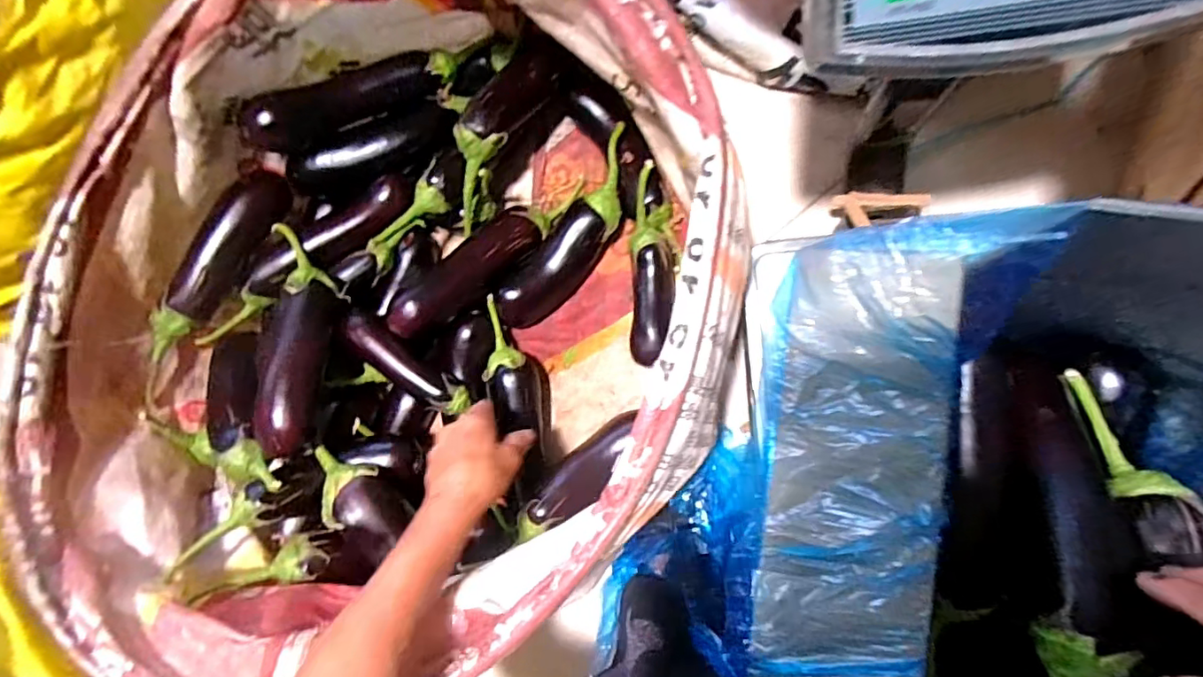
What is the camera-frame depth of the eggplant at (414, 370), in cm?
57.5
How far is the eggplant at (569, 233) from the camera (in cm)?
62.4
